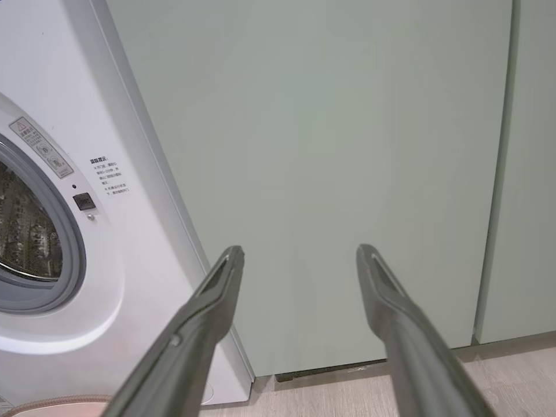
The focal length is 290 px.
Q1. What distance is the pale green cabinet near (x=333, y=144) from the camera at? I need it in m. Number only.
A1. 0.357

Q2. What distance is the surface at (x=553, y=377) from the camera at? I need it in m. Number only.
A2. 0.466

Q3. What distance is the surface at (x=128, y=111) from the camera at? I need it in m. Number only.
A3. 0.354

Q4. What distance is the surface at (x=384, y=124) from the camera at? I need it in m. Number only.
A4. 0.345

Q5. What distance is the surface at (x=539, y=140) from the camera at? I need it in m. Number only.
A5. 0.342

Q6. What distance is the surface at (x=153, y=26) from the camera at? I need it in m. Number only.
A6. 0.317

